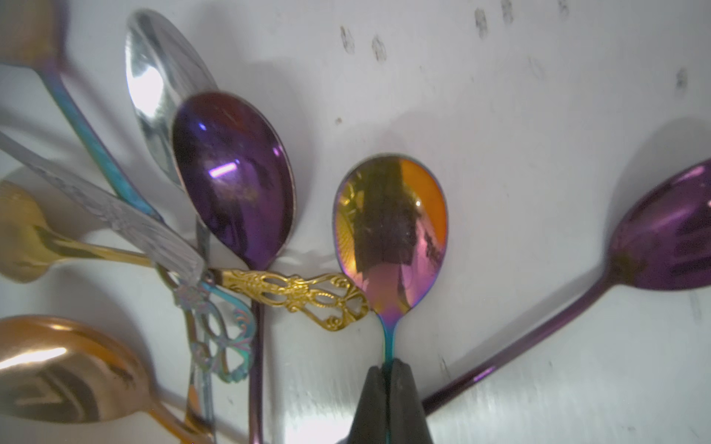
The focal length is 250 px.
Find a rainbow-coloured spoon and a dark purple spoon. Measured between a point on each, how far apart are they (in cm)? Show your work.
Rainbow-coloured spoon: pixel (389, 205), depth: about 8.1 cm
Dark purple spoon: pixel (230, 156), depth: about 7.9 cm
Gap in the image plane: about 5.3 cm
Depth gap = 8.1 - 7.9 = 0.2 cm
Straight-line distance = sqrt(gap in the image plane^2 + depth gap^2) = sqrt(5.3^2 + 0.2^2) = 5.3 cm
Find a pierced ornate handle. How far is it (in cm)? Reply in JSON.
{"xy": [277, 290], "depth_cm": 9.3}
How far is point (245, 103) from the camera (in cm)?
8.0
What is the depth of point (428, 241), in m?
0.083
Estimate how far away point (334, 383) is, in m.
0.100
